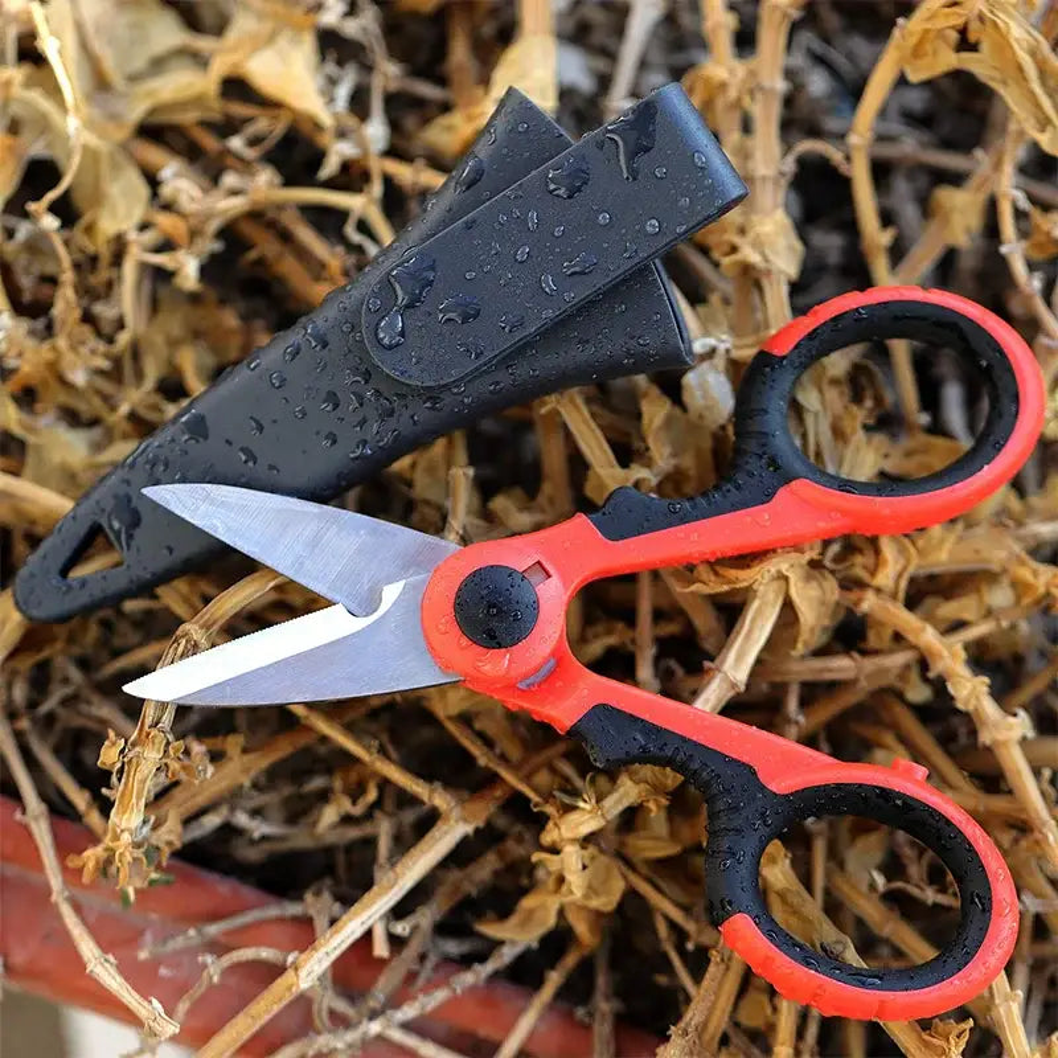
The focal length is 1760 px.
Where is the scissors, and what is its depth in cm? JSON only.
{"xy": [628, 724], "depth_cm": 28.2}
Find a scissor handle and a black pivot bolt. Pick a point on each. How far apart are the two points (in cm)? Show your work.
Scissor handle: pixel (832, 493), depth ≈ 28.6 cm
Black pivot bolt: pixel (496, 606), depth ≈ 27.3 cm
Difference across the image ≈ 5.7 cm
Depth difference = 28.6 − 27.3 = 1.3 cm
Straight-line distance = √(difference across the image² + depth difference²) = √(5.7² + 1.3²) = 5.8 cm
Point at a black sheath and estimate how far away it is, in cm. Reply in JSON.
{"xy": [427, 333], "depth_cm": 28.2}
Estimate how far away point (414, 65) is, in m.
0.368
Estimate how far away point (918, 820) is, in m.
0.278
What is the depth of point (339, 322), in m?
0.290
